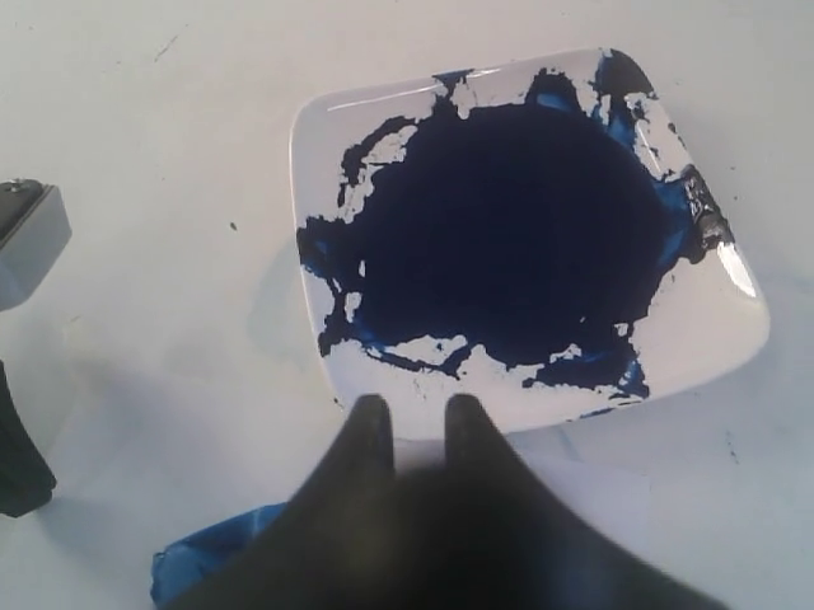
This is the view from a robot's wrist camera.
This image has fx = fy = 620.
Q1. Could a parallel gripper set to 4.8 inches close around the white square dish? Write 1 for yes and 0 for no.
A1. 0

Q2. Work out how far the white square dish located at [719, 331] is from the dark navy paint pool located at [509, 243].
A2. About 4.7 inches.

